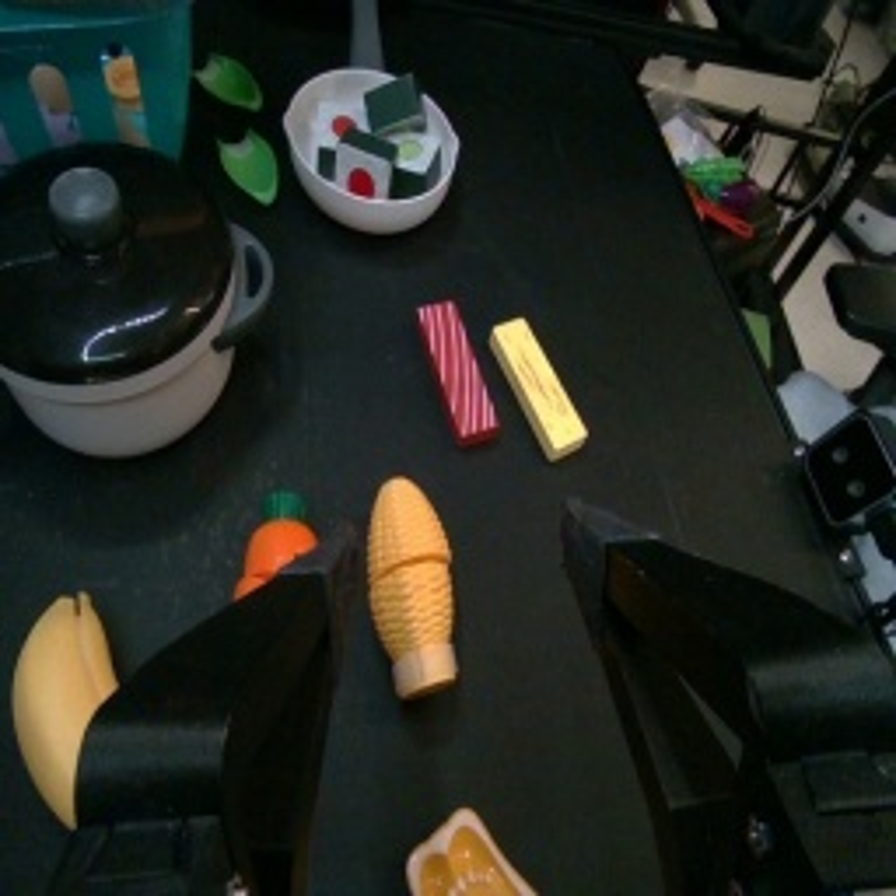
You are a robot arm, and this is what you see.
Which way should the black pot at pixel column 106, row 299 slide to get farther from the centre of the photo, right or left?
left
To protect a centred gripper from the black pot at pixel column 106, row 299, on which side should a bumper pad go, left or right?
left
